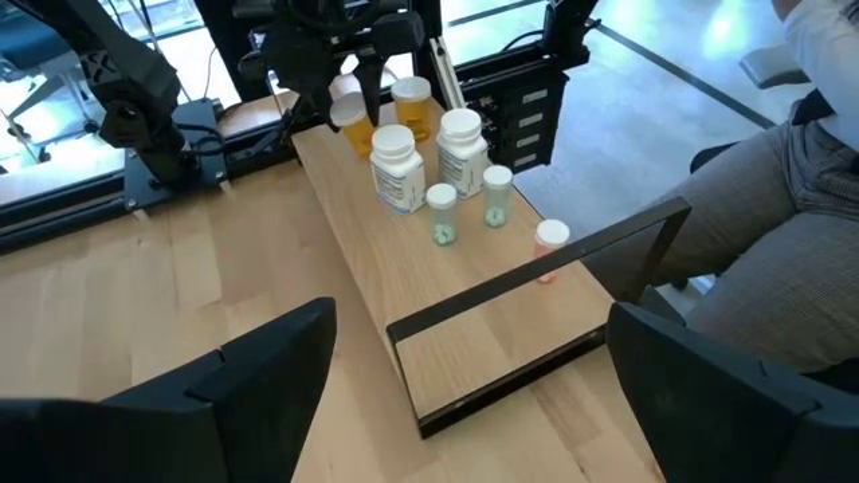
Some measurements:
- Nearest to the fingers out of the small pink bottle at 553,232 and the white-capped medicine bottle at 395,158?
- I'd say the small pink bottle.
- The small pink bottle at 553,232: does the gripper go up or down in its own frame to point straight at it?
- Shift down.
